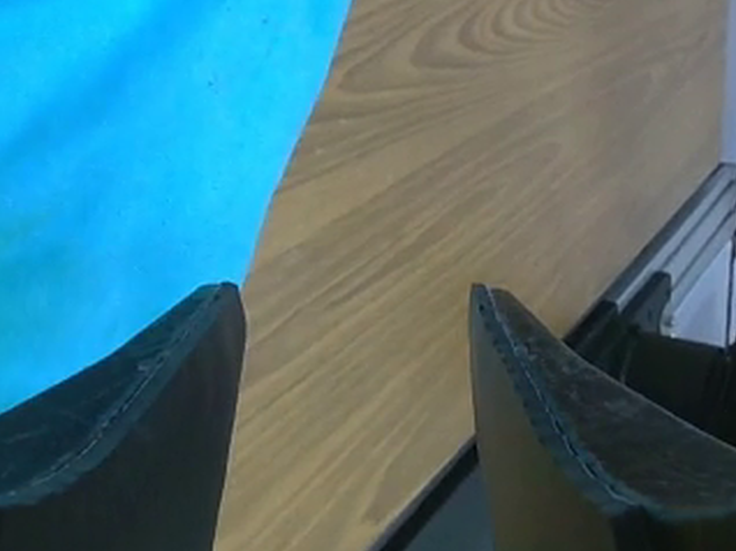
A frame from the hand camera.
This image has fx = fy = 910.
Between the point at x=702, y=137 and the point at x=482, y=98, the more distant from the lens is the point at x=702, y=137.
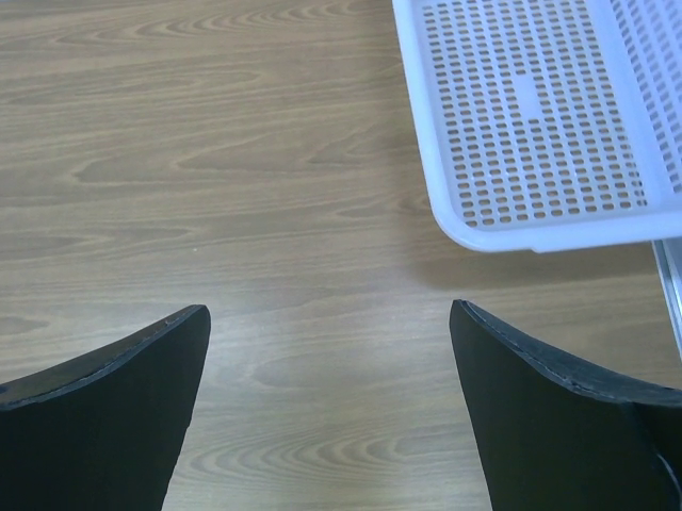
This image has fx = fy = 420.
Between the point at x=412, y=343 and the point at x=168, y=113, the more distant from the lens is the point at x=168, y=113.
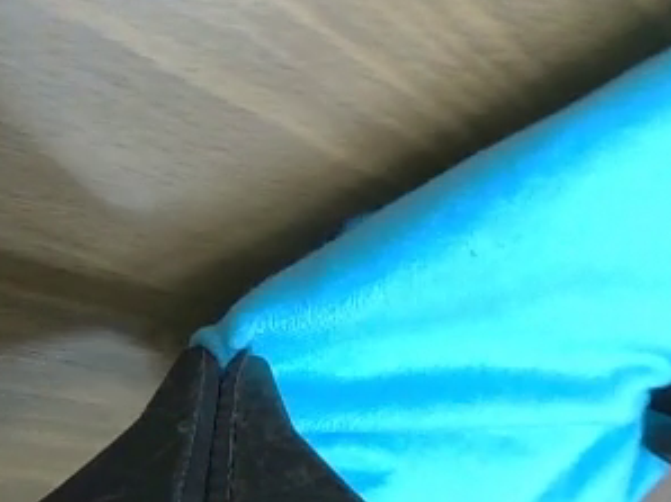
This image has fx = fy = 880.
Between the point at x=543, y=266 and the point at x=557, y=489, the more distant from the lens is the point at x=557, y=489.
